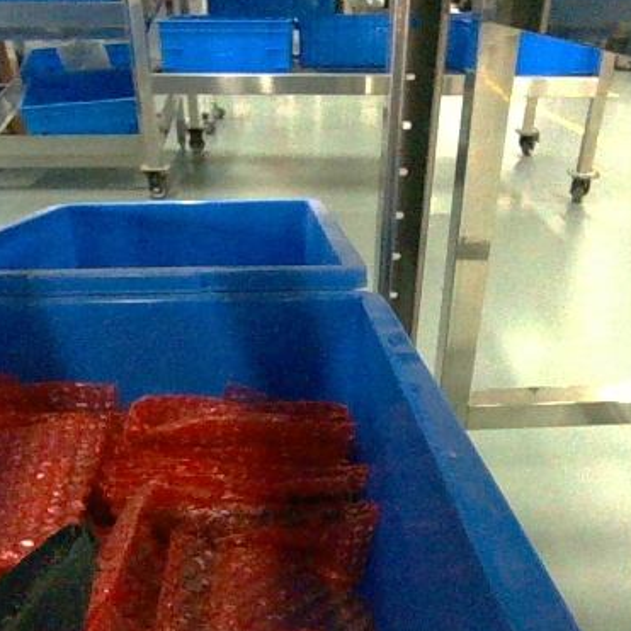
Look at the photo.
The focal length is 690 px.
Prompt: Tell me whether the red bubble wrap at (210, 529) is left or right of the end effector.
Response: left

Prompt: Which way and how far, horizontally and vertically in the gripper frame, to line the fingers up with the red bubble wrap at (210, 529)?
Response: left 6.3 cm / down 18.1 cm

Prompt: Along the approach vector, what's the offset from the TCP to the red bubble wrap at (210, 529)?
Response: 20.2 cm

